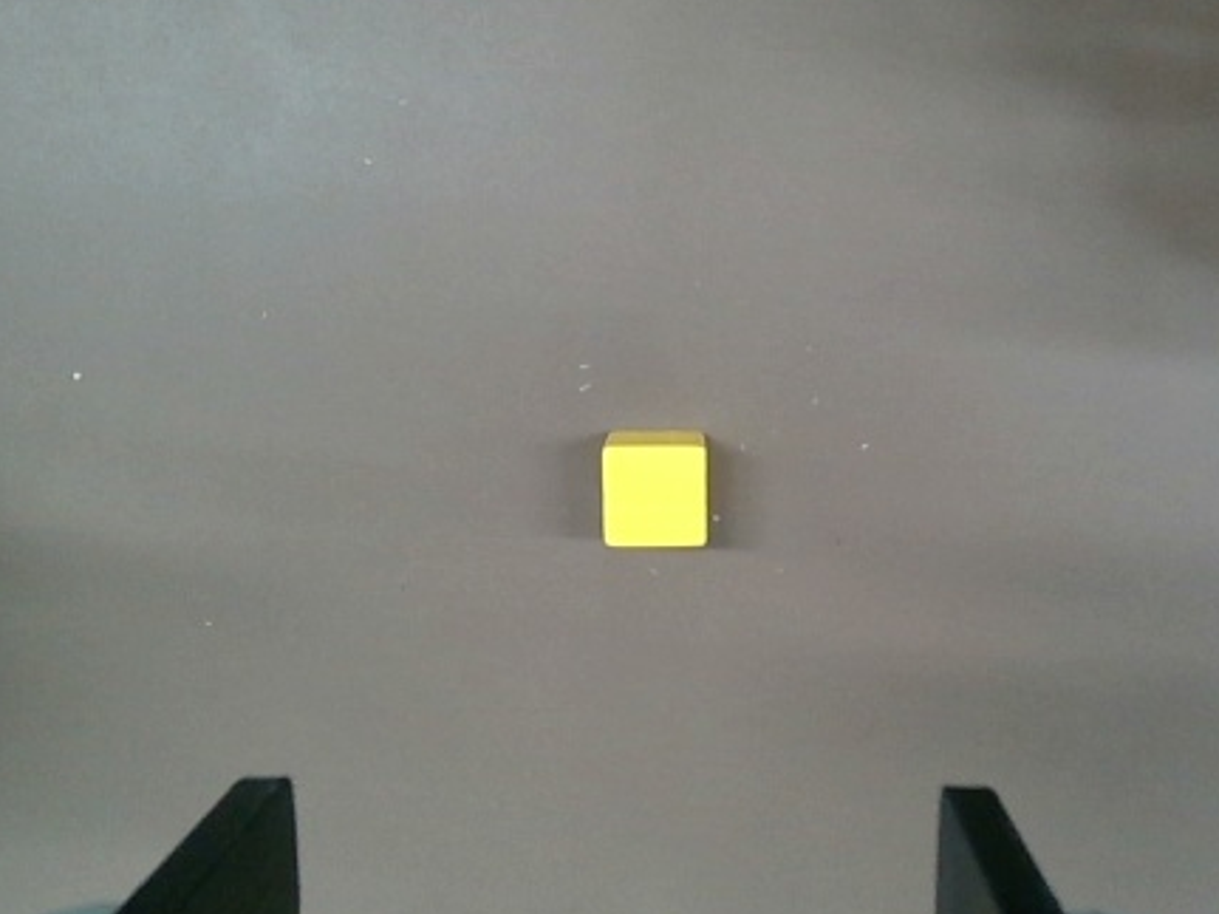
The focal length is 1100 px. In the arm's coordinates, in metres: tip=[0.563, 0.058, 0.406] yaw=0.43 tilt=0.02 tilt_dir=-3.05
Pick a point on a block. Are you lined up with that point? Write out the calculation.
Block: pixel (651, 468)
Spot straight below the gripper: (684, 456)
Gap right in the picture: about -0.015 m
Gap up in the picture: about -0.005 m
Picture right, in the arm's axes = (cos(yaw), sin(yaw)) = (cos(0.43), sin(0.43)) = (0.909, 0.417)
Picture up, in the arm's axes = (-sin(yaw), cos(yaw)) = (-0.417, 0.909)
Move = gap right * picture right + gap up * picture up = -0.015 * (0.909, 0.417) + (-0.005) * (-0.417, 0.909) = (-0.012, -0.011) m
Target = tip + move = (0.563, 0.058) + (-0.012, -0.011) = (0.551, 0.047) m
Distance to move = sqrt((-0.012)^2 + (-0.011)^2) = 0.016 m
Lined up (within 0.02 m)? 0.016 < 0.02, so yes
